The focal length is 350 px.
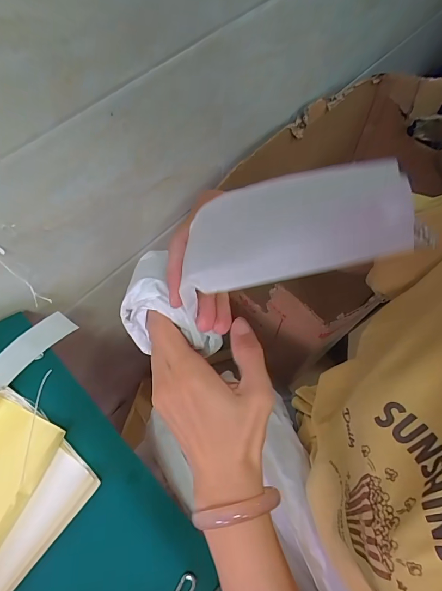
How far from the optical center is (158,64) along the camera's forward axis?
0.44 meters

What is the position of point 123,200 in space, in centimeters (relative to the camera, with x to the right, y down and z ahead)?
(-15.7, -15.3, 56.6)

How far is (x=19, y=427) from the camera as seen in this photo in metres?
0.44

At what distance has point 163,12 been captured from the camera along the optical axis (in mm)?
427

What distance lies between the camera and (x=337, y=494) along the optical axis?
333 millimetres

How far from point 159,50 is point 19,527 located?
1.914 feet

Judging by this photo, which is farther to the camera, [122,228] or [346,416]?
[122,228]

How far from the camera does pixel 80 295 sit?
0.63 metres

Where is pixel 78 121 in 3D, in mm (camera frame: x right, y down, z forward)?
(-167, -204, 411)

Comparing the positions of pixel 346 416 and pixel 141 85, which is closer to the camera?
pixel 346 416

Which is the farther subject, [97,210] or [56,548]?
[97,210]

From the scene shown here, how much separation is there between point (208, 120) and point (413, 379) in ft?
1.67

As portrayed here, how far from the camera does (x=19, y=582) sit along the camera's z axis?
361 mm

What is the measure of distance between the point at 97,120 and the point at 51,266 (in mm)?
230

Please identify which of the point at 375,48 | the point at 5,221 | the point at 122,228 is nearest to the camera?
the point at 5,221

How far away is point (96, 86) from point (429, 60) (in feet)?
4.32

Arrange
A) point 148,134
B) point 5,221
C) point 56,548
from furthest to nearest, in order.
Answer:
point 148,134
point 5,221
point 56,548

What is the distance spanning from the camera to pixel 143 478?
426 mm

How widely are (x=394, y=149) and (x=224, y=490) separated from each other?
0.99 m

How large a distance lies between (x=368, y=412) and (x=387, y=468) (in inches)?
1.55

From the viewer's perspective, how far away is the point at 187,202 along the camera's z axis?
0.70 meters

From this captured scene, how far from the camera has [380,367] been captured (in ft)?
0.92

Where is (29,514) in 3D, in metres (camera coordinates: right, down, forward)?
(-0.223, 0.255, 0.406)
